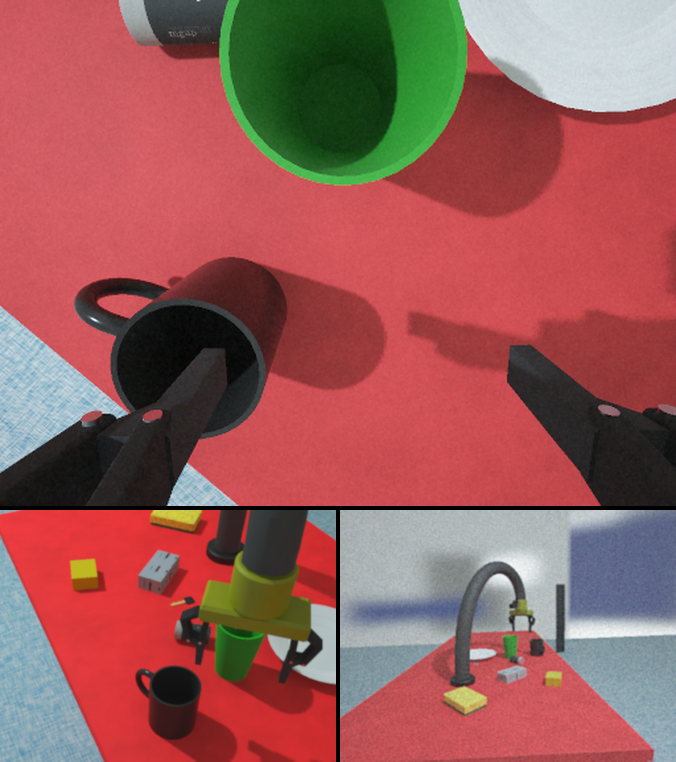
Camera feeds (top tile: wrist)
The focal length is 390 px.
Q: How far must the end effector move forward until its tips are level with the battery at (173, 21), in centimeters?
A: About 8.7 centimeters.
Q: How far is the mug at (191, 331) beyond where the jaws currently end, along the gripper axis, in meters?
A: About 0.113 meters.
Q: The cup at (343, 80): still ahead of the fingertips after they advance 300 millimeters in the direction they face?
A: No.
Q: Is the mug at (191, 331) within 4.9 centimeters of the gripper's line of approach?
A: No.
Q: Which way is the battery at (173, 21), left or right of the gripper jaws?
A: Left.
